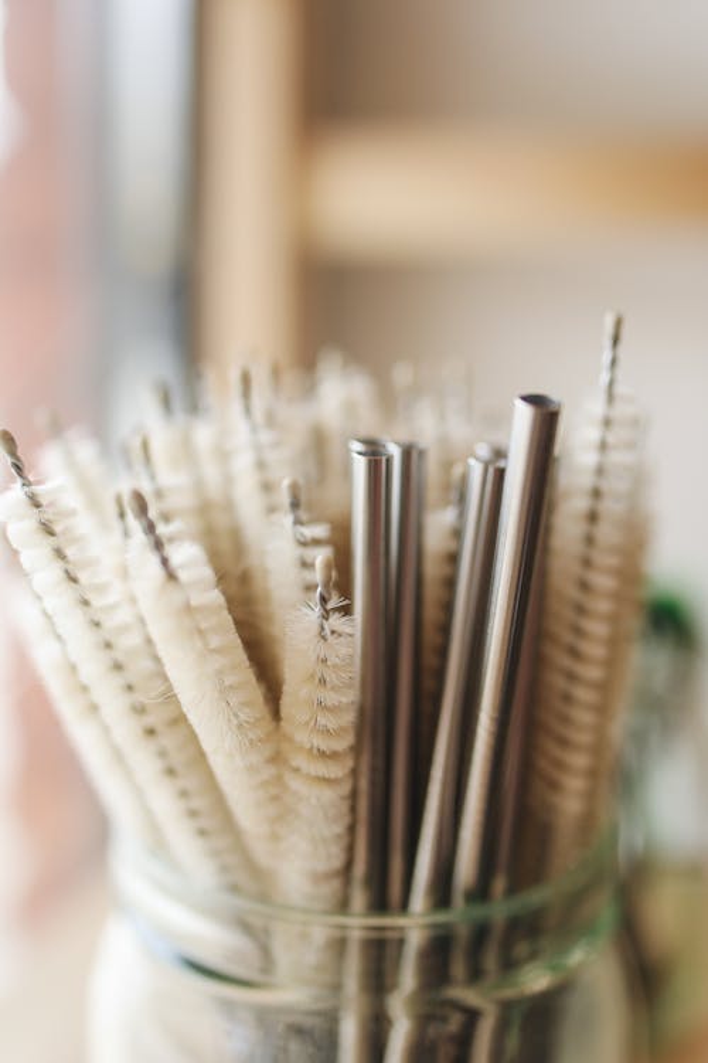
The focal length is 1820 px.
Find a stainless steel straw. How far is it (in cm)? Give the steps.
Location: (503, 634)
Edge pixels: (460, 902), (537, 396)
Span in pixels = √((537 - 460)² + (902 - 396)²) = 512 px
Real span ≈ 7.2 cm
Depth = focal length × real span / span in pixels = 1820 × 7.2 / 512 = 25.6 cm
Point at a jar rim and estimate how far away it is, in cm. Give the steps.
Location: (370, 921)
Edge pixels: (119, 892), (612, 883)
Span in pixels = √((612 - 119)² + (892 - 883)²) = 493 px
Real span ≈ 7.5 cm
Depth = focal length × real span / span in pixels = 1820 × 7.5 / 493 = 27.7 cm
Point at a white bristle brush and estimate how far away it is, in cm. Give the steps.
Location: (588, 618)
Edge pixels: (554, 873), (618, 321)
Span in pixels = √((618 - 554)² + (873 - 321)²) = 556 px
Real span ≈ 8.7 cm
Depth = focal length × real span / span in pixels = 1820 × 8.7 / 556 = 28.5 cm
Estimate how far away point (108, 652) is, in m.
0.260
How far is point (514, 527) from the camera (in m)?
0.251
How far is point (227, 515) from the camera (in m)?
0.288
